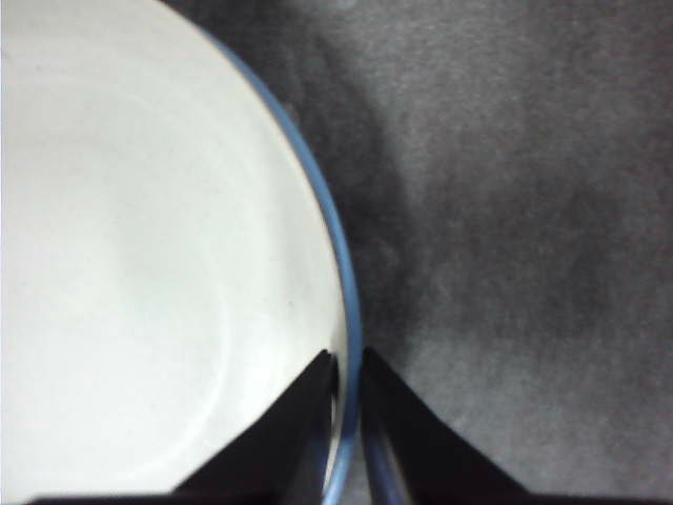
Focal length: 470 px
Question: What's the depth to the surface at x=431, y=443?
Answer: 7.8 cm

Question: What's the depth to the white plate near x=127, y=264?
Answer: 15.5 cm

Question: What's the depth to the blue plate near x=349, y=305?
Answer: 11.5 cm

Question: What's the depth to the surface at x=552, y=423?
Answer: 12.7 cm

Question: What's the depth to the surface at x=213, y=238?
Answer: 14.6 cm

